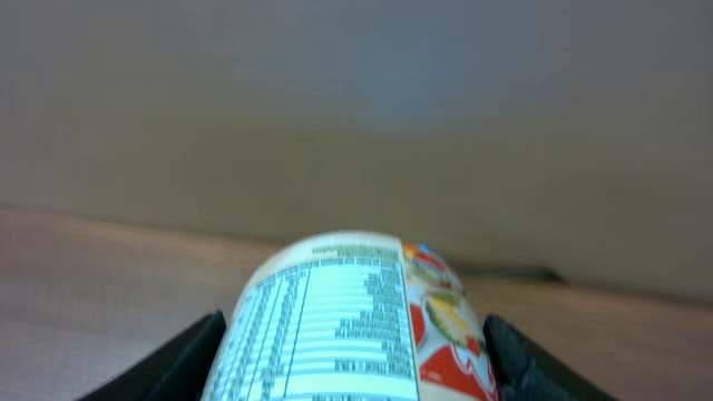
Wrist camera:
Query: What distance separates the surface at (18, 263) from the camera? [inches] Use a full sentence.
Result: The camera is separated from the surface at (18, 263) by 12.2 inches.
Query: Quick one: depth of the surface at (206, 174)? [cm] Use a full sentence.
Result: From where the picture was taken, the surface at (206, 174) is about 25.3 centimetres away.
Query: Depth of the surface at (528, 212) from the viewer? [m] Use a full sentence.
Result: From the lens, the surface at (528, 212) is about 0.210 metres away.
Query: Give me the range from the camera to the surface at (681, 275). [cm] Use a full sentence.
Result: The surface at (681, 275) is at a depth of 22.0 centimetres.
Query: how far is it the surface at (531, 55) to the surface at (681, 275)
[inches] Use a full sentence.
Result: distance from the surface at (531, 55) to the surface at (681, 275) is roughly 7.2 inches
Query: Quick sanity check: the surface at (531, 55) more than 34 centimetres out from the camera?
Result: No
